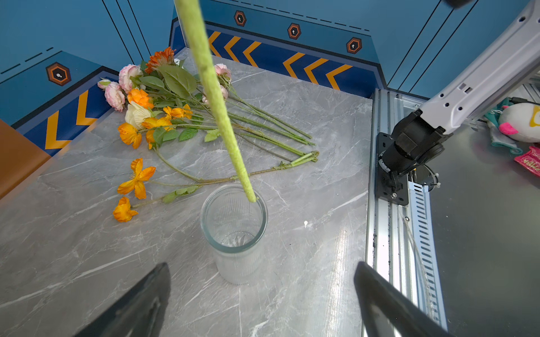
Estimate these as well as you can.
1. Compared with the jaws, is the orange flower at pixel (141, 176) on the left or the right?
Left.
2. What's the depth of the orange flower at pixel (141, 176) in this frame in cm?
Around 35.7 cm.
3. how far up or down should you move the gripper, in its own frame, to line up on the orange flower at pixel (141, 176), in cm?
Down: 9.0 cm.
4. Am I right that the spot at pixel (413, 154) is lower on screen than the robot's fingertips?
No.
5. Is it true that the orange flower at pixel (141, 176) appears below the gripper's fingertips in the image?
No.
